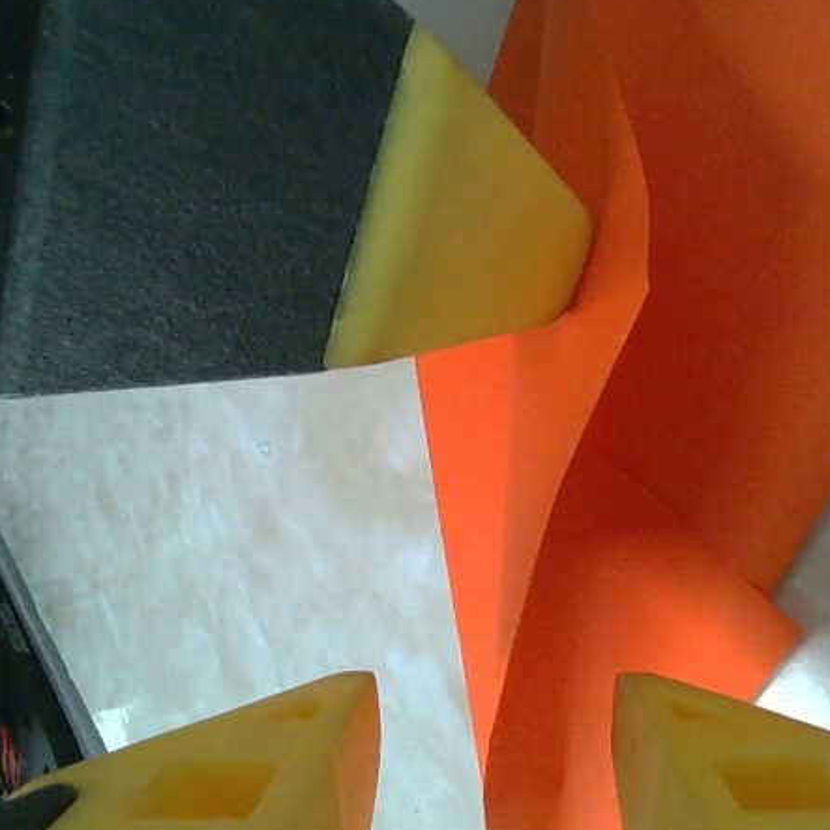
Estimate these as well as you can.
[INFO] jaw tip to the paper located at (793, 220) distance: 3 inches
